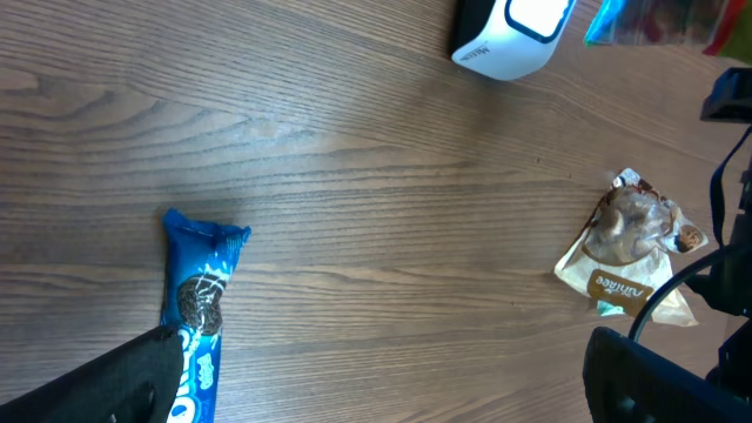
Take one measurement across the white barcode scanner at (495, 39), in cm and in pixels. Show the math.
Actual size ≈ 10.1 cm
Endpoints: (451, 39), (558, 39)
Size in pixels = 558 − 451 = 107 px
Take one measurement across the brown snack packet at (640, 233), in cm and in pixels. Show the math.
Actual size ≈ 16.2 cm
Endpoints: (585, 294), (670, 200)
Size in pixels = √((670 − 585)² + (294 − 200)²) = 127 px
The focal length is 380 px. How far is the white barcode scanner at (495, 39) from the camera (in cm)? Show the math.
Depth = focal length × actual size ÷ size in pixels = 380 × 10.1 ÷ 107 = 35.9 cm
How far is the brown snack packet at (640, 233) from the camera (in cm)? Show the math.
Depth = focal length × actual size ÷ size in pixels = 380 × 16.2 ÷ 127 = 48.5 cm
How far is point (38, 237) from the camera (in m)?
0.250
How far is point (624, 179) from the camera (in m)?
0.555
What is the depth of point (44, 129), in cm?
24.6
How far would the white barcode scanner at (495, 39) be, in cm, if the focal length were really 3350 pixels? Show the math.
Depth = focal length × actual size ÷ size in pixels = 3350 × 10.1 ÷ 107 = 316.2 cm
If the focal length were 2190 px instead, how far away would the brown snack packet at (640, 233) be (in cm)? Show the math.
Depth = focal length × actual size ÷ size in pixels = 2190 × 16.2 ÷ 127 = 279.4 cm
